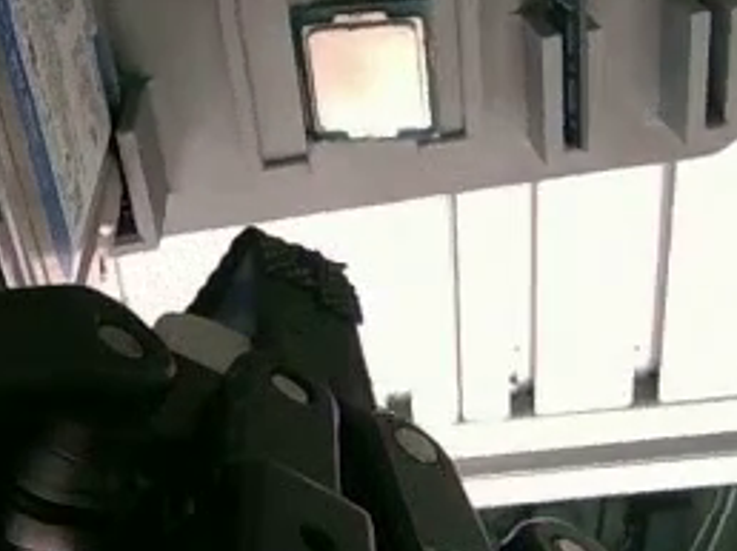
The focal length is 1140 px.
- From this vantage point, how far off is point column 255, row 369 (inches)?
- Approximately 4.7 in
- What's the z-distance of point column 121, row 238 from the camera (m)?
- Approximately 0.291 m
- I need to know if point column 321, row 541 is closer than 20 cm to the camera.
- Yes
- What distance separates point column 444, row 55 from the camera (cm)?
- Approximately 30.7 cm
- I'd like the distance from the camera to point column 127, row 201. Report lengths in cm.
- Approximately 29.0 cm
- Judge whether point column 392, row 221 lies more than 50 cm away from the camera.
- No
